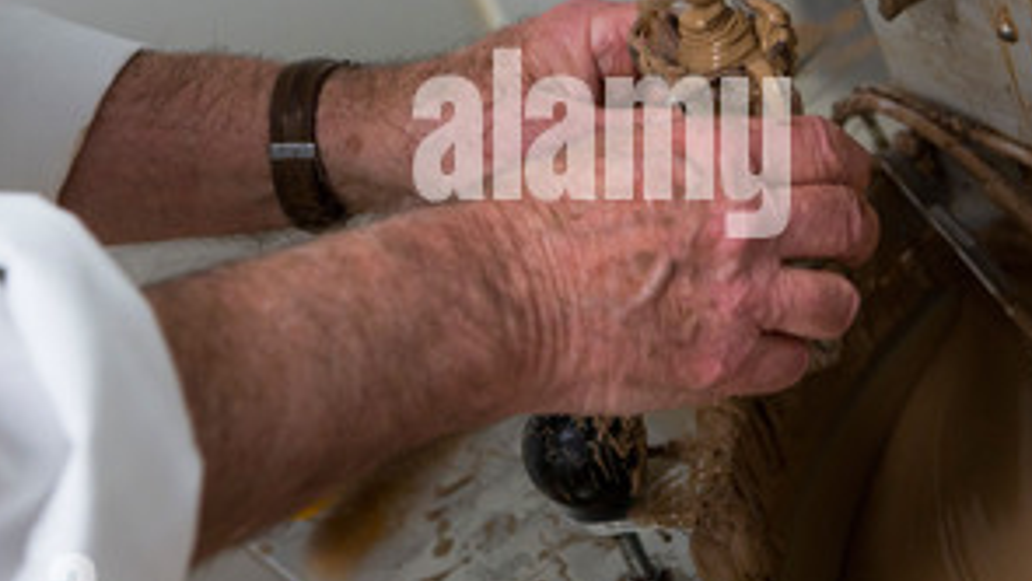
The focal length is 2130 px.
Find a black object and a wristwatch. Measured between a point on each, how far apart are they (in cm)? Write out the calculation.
Black object: at (596, 484), depth ~ 72.7 cm
Wristwatch: at (302, 145), depth ~ 79.4 cm
Gap in the image plane ~ 16.0 cm
Depth gap = 79.4 - 72.7 = 6.7 cm
Distance = sqrt(gap in the image plane**2 + depth gap**2) = sqrt(16.0**2 + 6.7**2) = 17.3 cm
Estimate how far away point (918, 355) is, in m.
0.83
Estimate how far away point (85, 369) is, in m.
0.53
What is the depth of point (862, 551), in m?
0.80
